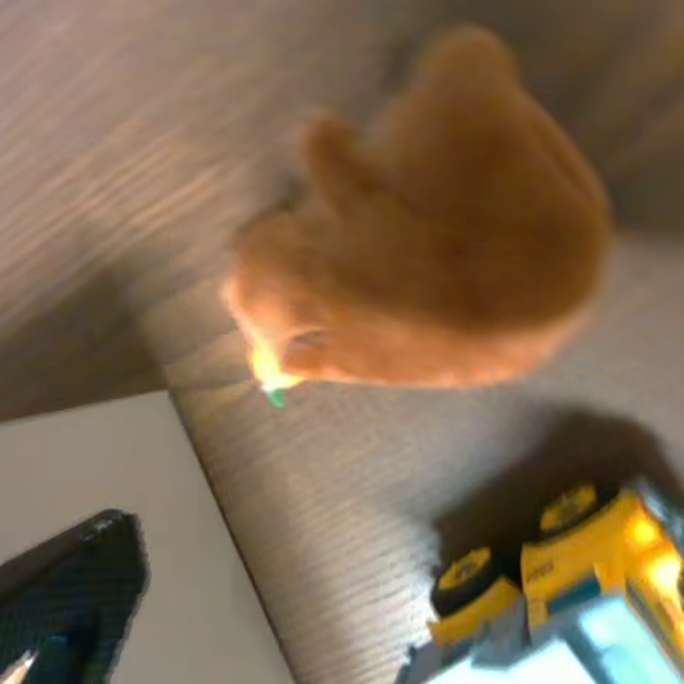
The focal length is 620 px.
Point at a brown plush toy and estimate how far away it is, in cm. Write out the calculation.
Position in the image: (413, 282)
Endpoints: (321, 114), (495, 381)
Size in pixels = √((495 - 321)² + (381 - 114)²) = 319 px
Physical size ≈ 8.9 cm
Depth = focal length × physical size / size in pixels = 620 × 8.9 / 319 = 17.3 cm
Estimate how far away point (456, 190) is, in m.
0.153
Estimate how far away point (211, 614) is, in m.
0.228
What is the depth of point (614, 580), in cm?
16.6
